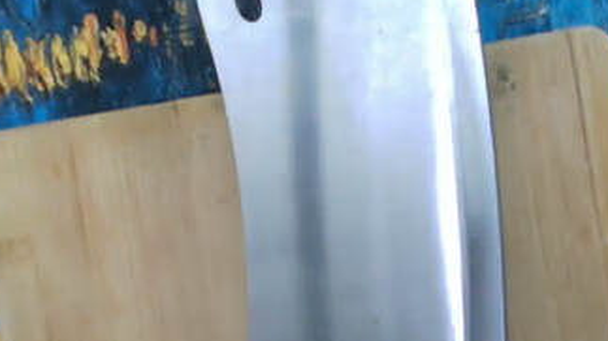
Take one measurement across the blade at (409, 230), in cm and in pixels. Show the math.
Real span ≈ 5.4 cm
Edge pixels: (247, 247), (500, 221)
Apparent span = √((500 - 247)² + (247 - 221)²) = 254 px
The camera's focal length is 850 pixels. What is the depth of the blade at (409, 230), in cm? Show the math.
Depth = focal length · real span / apparent span = 850 · 5.4 / 254 = 18.1 cm
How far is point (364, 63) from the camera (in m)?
0.180
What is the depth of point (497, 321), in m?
0.184
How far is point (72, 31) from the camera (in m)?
0.319
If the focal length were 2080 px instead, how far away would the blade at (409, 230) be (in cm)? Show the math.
Depth = focal length · real span / apparent span = 2080 · 5.4 / 254 = 44.2 cm
